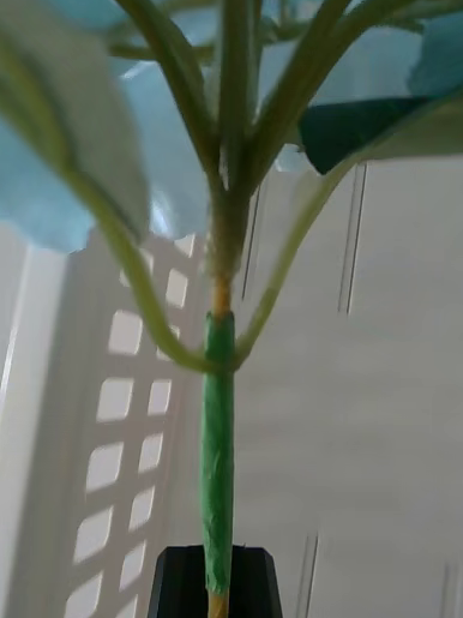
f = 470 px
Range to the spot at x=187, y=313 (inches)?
9.4 inches.
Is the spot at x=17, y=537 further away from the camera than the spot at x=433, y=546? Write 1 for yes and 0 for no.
0
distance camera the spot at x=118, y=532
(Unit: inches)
7.6 inches.
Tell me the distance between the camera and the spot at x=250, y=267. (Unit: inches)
9.7 inches.
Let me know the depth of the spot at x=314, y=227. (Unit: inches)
9.5 inches.
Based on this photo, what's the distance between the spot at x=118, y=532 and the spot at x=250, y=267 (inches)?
5.5 inches.
